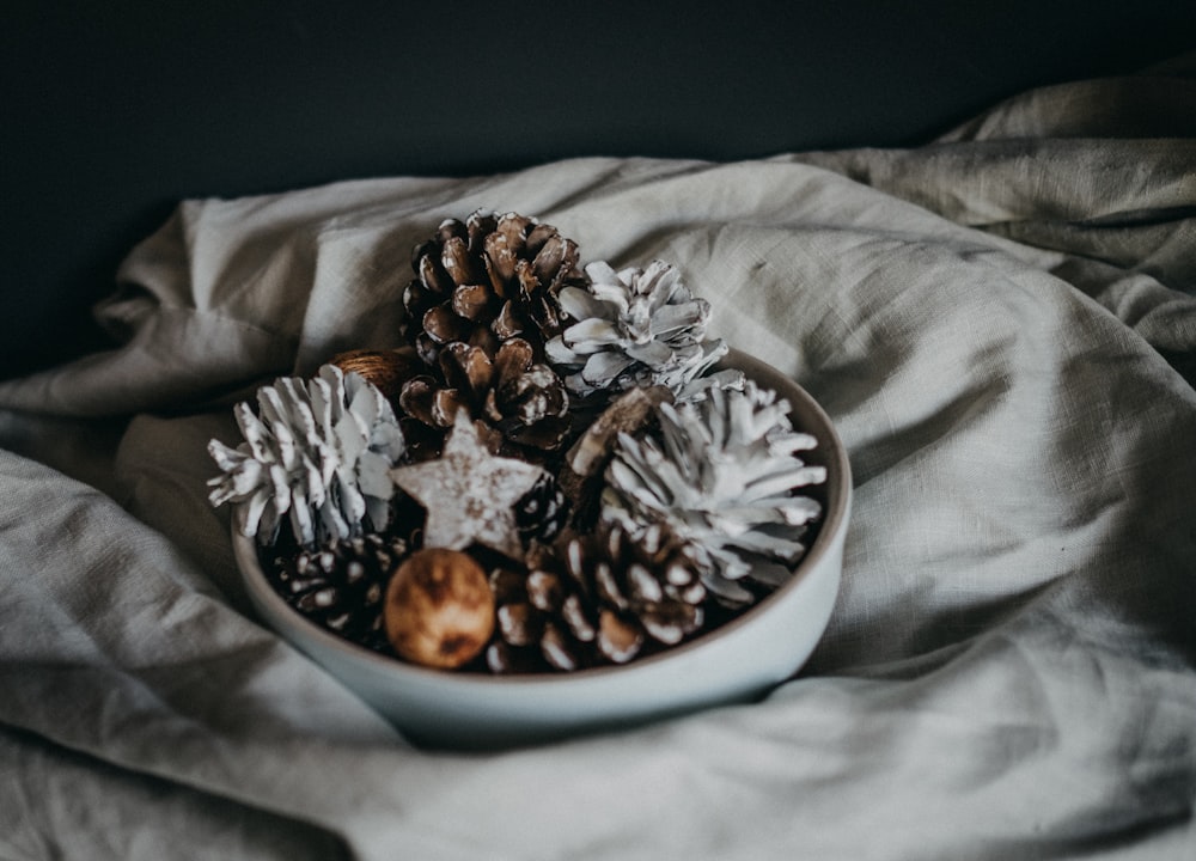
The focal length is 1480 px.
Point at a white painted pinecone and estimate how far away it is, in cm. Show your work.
Location: (721, 486)
Edge pixels: (621, 435), (805, 548)
Apparent size = √((805 − 621)² + (548 − 435)²) = 216 px
Real size ≈ 7.1 cm
Depth = focal length × real size / apparent size = 1480 × 7.1 / 216 = 48.6 cm
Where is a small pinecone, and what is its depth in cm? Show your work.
Location: (595, 602)
Edge pixels: (499, 628), (697, 575)
Apparent size = √((697 − 499)² + (628 − 575)²) = 205 px
Real size ≈ 6.4 cm
Depth = focal length × real size / apparent size = 1480 × 6.4 / 205 = 46.2 cm
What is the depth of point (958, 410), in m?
0.582
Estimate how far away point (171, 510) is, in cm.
60.1
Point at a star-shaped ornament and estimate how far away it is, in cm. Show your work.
Location: (469, 493)
Edge pixels: (427, 460), (523, 548)
Apparent size = √((523 − 427)² + (548 − 460)²) = 130 px
Real size ≈ 4.3 cm
Depth = focal length × real size / apparent size = 1480 × 4.3 / 130 = 49.0 cm
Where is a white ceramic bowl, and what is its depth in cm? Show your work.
Location: (606, 687)
Edge pixels: (367, 701), (836, 576)
Apparent size = √((836 − 367)² + (701 − 576)²) = 485 px
Real size ≈ 15.0 cm
Depth = focal length × real size / apparent size = 1480 × 15.0 / 485 = 45.8 cm
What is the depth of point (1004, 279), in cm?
60.5
